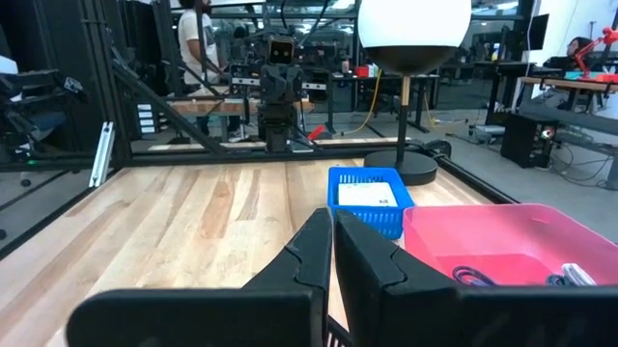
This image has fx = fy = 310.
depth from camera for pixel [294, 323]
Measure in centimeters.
3.4 centimeters
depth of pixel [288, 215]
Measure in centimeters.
50.7 centimeters
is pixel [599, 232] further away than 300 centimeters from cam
No
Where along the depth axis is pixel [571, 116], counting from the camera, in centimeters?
301.1 centimeters
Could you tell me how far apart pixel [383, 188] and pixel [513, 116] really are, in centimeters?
361.6 centimeters
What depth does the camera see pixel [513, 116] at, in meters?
3.381 meters
